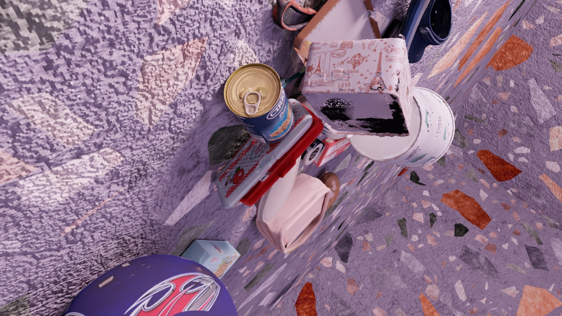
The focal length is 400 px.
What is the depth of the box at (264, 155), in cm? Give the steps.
Opposite edges: (308, 111), (221, 203)
Physical size ≈ 20.6 cm
Size in pixels = √((308 − 221)² + (203 − 111)²) = 127 px
Distance = focal length × physical size ÷ size in pixels = 400 × 20.6 ÷ 127 = 64.9 cm
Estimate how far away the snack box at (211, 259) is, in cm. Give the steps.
Opposite edges: (192, 242), (232, 264)
Physical size ≈ 9.9 cm
Size in pixels = √((232 − 192)² + (264 − 242)²) = 46 px
Distance = focal length × physical size ÷ size in pixels = 400 × 9.9 ÷ 46 = 86.1 cm
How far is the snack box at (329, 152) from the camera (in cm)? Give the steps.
Opposite edges: (314, 163), (349, 141)
Physical size ≈ 11.0 cm
Size in pixels = √((349 − 314)² + (163 − 141)²) = 41 px
Distance = focal length × physical size ÷ size in pixels = 400 × 11.0 ÷ 41 = 107.3 cm
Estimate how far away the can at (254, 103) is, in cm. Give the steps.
Opposite edges: (235, 70), (286, 134)
Physical size ≈ 11.4 cm
Size in pixels = √((286 − 235)² + (134 − 70)²) = 82 px
Distance = focal length × physical size ÷ size in pixels = 400 × 11.4 ÷ 82 = 55.6 cm
